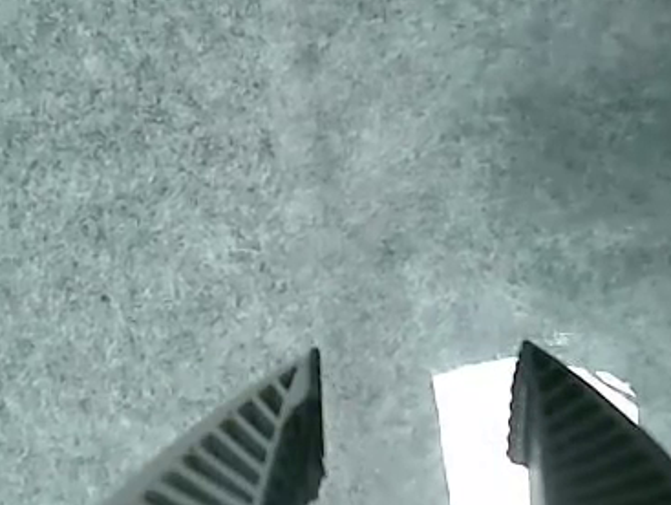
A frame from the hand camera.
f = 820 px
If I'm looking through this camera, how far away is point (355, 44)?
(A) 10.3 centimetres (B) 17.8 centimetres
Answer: B
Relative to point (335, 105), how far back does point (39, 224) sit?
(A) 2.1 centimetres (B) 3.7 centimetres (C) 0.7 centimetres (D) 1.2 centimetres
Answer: B
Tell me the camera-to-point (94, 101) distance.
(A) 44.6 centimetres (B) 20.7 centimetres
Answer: B
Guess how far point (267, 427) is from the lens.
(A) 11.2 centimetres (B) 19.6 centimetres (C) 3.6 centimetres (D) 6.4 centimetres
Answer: A
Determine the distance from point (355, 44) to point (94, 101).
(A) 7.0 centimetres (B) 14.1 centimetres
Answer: A
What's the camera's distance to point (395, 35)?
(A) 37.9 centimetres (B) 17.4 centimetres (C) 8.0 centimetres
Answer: B
